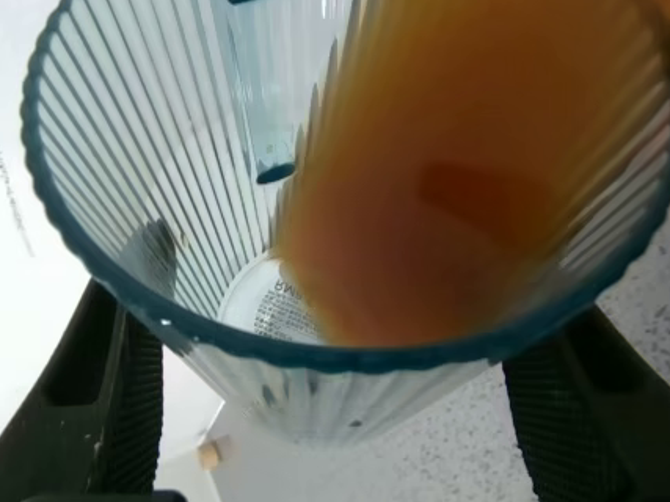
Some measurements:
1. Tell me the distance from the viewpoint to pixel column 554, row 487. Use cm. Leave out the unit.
9.2
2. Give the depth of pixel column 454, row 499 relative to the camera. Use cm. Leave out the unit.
36.8
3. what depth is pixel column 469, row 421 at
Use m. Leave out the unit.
0.332
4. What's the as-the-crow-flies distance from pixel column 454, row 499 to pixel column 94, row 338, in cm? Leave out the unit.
35.1
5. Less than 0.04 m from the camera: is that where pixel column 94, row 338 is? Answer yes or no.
No.
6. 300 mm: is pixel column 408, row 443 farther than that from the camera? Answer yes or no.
Yes.
